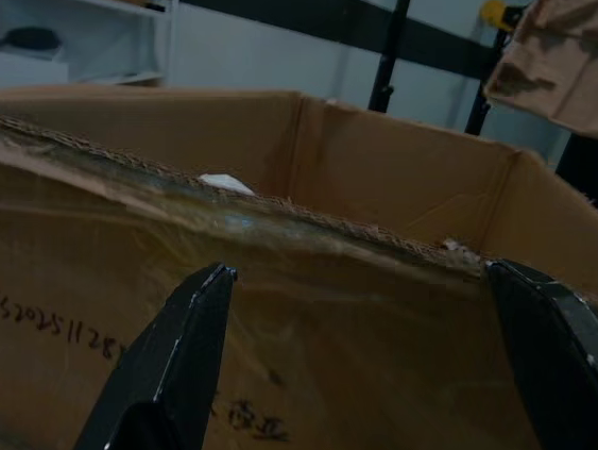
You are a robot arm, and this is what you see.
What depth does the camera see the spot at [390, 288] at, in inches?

4.7

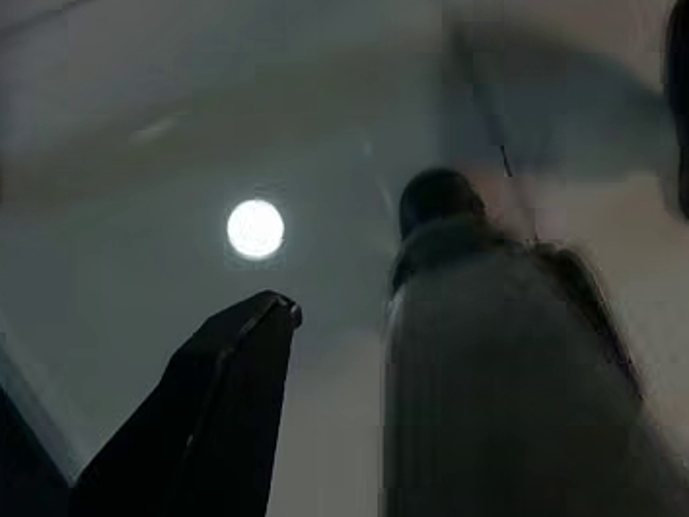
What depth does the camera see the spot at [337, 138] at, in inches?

22.8

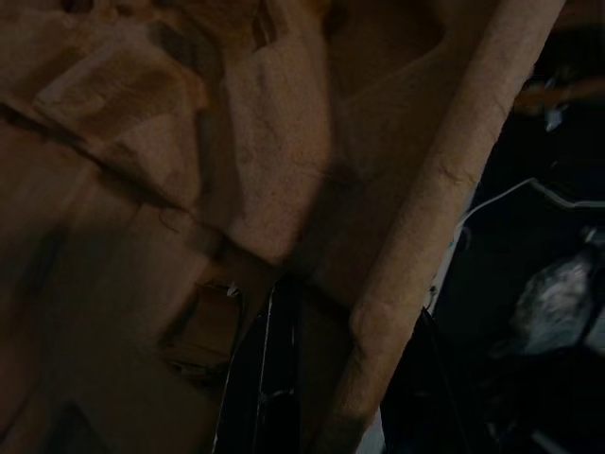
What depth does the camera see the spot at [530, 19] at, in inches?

2.7

